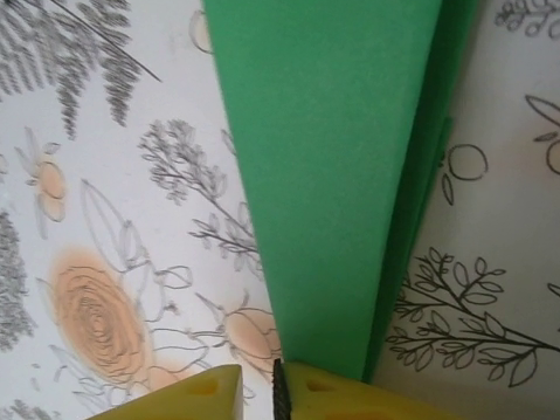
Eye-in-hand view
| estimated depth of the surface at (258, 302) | 9.9 centimetres |
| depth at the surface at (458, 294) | 7.7 centimetres |
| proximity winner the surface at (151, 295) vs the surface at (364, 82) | the surface at (364, 82) |
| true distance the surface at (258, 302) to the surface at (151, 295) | 3.3 centimetres |
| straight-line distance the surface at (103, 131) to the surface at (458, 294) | 8.5 centimetres |
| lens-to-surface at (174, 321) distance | 11.4 centimetres |
